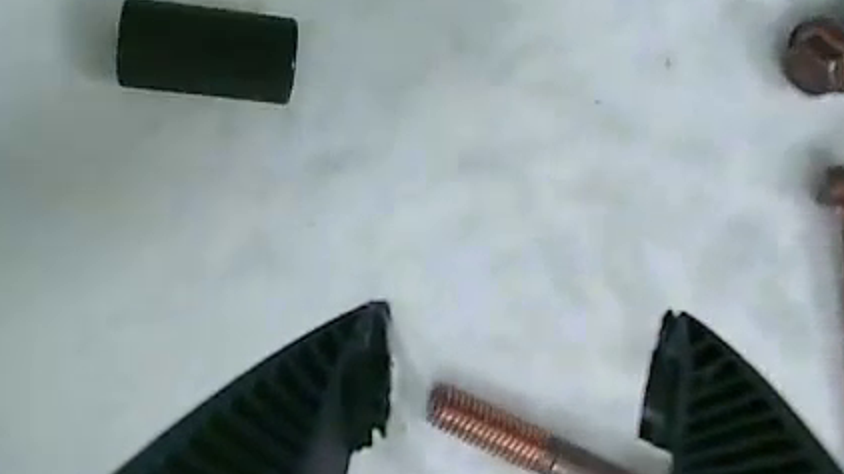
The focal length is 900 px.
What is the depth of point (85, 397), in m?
0.173
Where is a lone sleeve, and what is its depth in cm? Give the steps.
Position in the image: (207, 51)
Opposite edges: (116, 40), (295, 61)
Apparent size = √((295 - 116)² + (61 - 40)²) = 180 px
Actual size ≈ 3.3 cm
Distance from the camera = focal length × actual size / apparent size = 900 × 3.3 / 180 = 16.5 cm
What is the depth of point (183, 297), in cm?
18.0
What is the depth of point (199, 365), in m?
0.180
